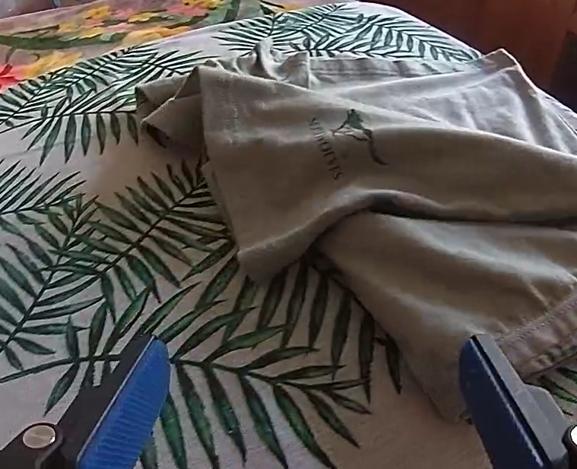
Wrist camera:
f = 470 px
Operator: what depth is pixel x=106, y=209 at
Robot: approx. 23.1 centimeters
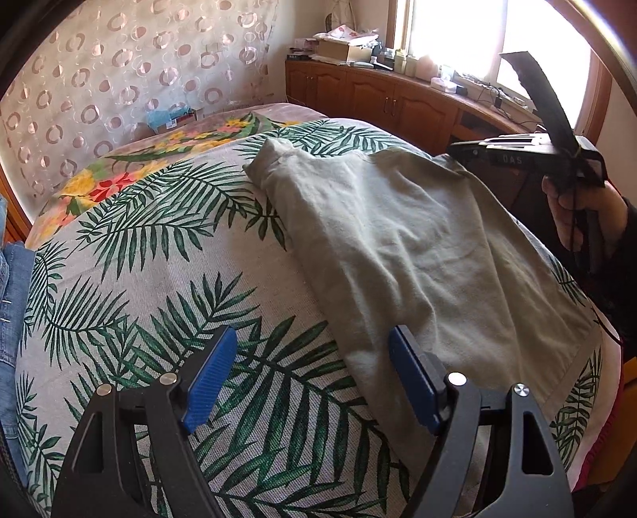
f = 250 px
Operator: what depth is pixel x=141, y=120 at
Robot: approx. 118.2 centimeters
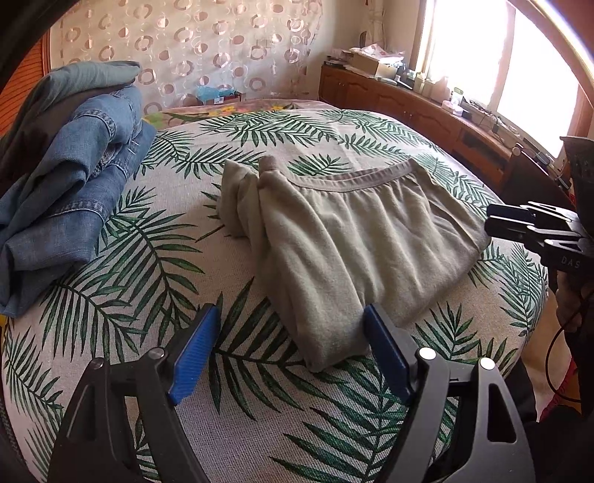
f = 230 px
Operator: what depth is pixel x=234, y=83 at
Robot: approx. 151.2 centimeters
